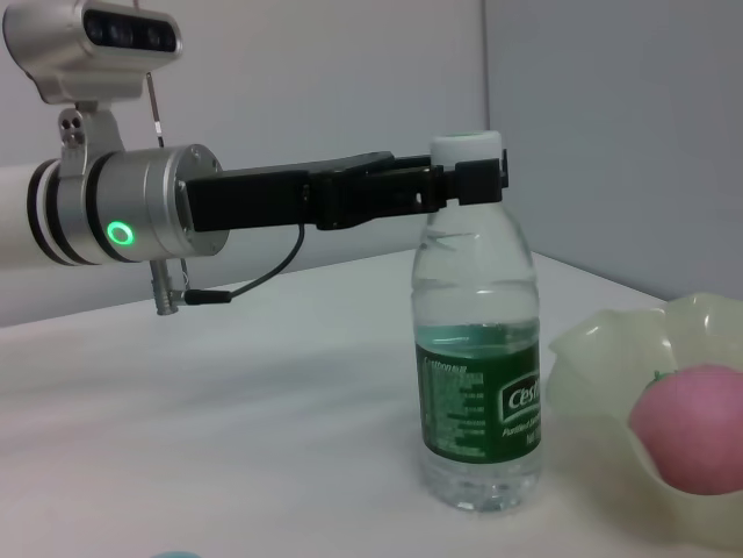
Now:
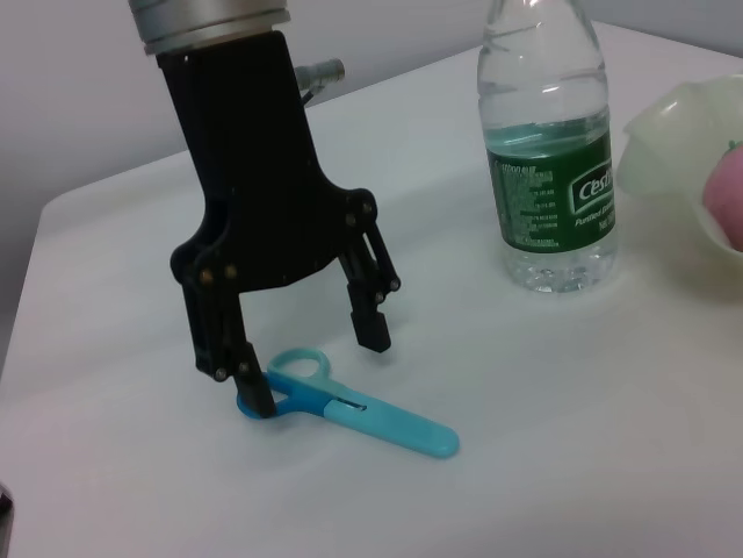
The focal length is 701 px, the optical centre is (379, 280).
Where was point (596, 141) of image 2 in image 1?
[526, 349]
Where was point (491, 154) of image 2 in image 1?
[420, 349]
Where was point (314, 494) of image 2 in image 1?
out of view
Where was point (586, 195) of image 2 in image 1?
[515, 404]
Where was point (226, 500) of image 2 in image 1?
out of view
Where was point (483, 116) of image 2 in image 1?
[415, 310]
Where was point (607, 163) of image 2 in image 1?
[536, 374]
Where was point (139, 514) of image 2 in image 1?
out of view
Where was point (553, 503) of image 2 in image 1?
out of view
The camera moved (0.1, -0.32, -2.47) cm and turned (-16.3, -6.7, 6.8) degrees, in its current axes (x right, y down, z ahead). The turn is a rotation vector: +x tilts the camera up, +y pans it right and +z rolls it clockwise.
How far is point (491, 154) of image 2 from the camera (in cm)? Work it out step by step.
In image 1: (420, 349)
Lens distortion: small
Corrected for the turn = (420, 349) rotated by (16.3, 6.7, -6.8) degrees = (501, 137)
Parallax in y = 137 - 154 = -17 px
Pixels from centre = 137 - 280 = -143 px
Depth = (focal length · move down - pixels from centre · move ahead) / parallax = (701 · (-0.32) - (-143) · (-2.47)) / (-17) = (-224.32 - 353.21) / (-17) = -577.53 / (-17) = 34.0 cm
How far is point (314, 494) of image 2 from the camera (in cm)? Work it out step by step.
In image 1: out of view, so can't triangulate
Estimated depth ≈ 30.0 cm
